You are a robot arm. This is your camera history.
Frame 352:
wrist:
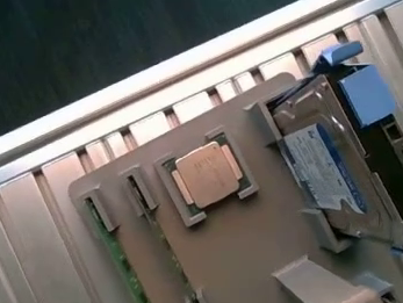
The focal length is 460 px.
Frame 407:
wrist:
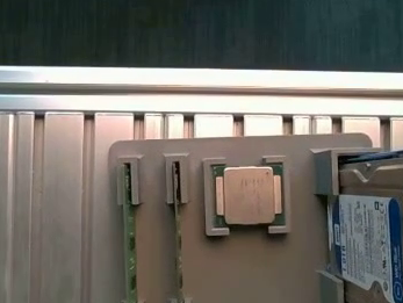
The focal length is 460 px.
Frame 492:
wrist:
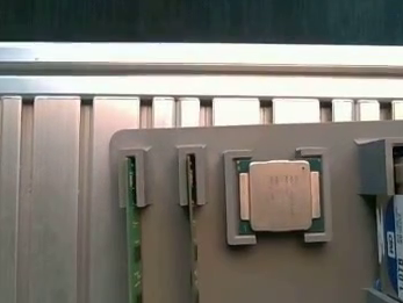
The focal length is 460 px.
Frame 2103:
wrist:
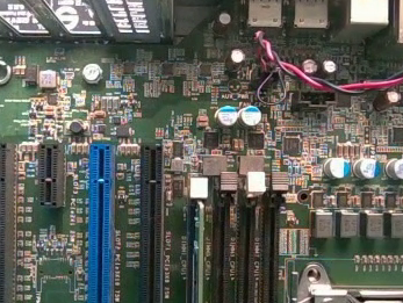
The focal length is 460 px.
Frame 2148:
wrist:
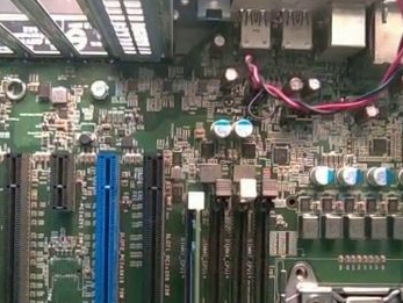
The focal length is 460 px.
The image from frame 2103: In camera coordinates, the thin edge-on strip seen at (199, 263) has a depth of 18 centimeters.
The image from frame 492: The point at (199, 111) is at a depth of 31 centimeters.
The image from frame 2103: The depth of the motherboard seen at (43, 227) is 19 centimeters.
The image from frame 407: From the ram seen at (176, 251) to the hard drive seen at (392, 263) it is 16 centimeters.
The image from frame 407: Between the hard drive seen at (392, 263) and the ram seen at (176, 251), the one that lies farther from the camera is the ram.
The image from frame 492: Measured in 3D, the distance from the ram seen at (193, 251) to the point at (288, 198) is 7 centimeters.
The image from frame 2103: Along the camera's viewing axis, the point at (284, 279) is 19 centimeters out.
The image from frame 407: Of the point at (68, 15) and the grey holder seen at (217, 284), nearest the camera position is the grey holder seen at (217, 284).
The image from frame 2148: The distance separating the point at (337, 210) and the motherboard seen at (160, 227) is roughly 8 centimeters.
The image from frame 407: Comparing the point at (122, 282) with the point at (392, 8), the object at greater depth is the point at (392, 8).
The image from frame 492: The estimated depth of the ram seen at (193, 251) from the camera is 27 centimeters.
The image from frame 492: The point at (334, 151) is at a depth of 30 centimeters.
